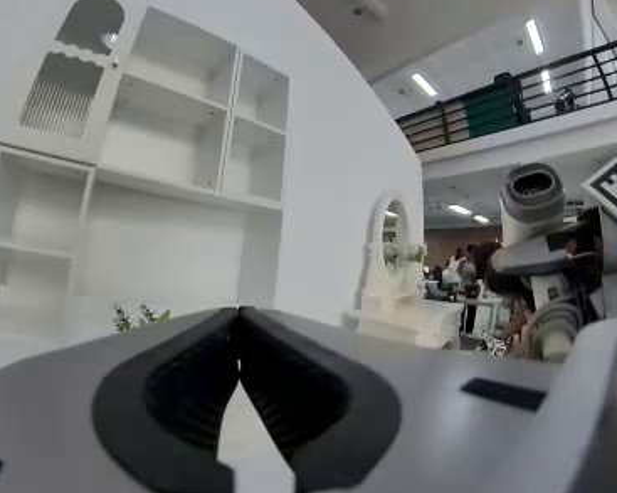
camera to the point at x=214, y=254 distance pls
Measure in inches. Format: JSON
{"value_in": 42.8}

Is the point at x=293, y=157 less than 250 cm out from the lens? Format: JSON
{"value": true}

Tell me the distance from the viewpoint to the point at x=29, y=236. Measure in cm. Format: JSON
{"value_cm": 54.9}

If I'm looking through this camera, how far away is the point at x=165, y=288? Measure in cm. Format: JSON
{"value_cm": 94.1}

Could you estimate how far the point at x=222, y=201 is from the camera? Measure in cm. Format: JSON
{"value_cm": 90.9}

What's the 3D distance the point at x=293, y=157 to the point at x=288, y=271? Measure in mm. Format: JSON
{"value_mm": 606}

